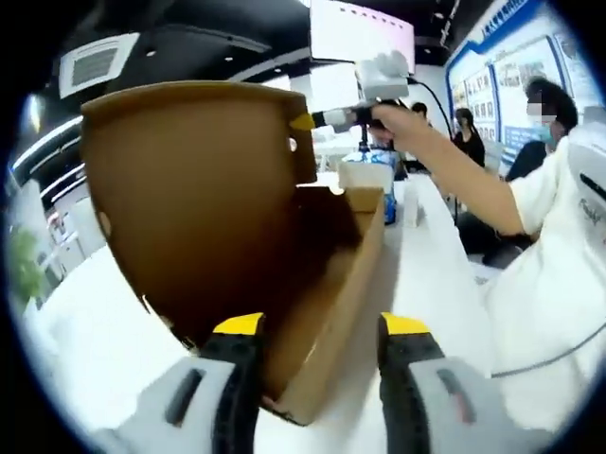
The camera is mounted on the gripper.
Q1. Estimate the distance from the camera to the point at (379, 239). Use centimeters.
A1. 27.2 centimetres.

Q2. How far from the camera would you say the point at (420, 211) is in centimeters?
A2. 41.2 centimetres.

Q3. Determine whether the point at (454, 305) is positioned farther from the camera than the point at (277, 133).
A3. Nope.

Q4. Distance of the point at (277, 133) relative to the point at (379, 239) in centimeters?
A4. 20.7 centimetres.

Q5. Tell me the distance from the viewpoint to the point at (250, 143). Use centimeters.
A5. 21.0 centimetres.

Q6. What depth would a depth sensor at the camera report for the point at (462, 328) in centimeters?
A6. 15.3 centimetres.

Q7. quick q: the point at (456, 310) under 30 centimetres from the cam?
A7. Yep.

